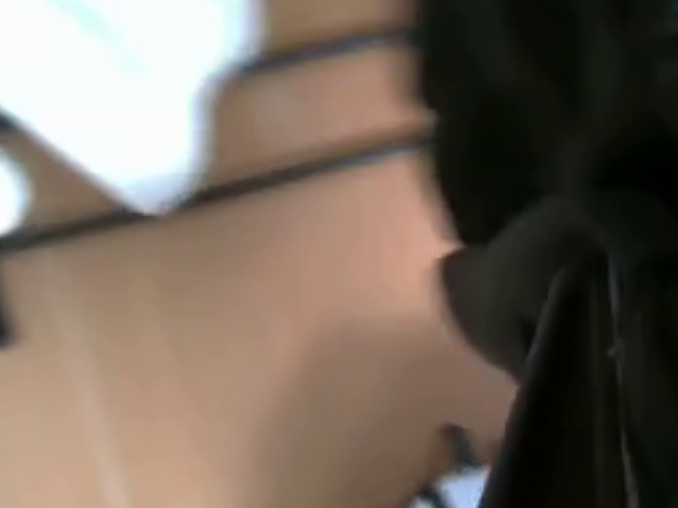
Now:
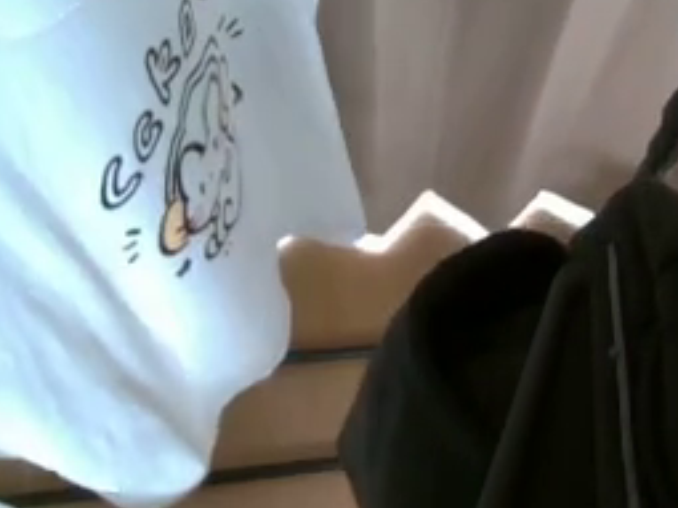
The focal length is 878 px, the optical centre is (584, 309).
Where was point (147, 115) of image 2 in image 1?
out of view
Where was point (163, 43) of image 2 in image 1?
out of view
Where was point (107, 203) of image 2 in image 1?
out of view
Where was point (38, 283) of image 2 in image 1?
out of view
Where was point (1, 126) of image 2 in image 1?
out of view
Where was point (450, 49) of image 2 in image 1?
out of view
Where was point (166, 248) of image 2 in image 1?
out of view
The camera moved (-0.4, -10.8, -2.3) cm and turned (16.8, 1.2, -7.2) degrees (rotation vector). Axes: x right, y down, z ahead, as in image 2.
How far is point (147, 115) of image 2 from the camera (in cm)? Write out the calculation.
Match in image 1: out of view, so can't triangulate
Depth by eye ~ 50.8 cm
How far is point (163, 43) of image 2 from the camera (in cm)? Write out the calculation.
Match in image 1: out of view, so can't triangulate
Depth by eye ~ 50.1 cm
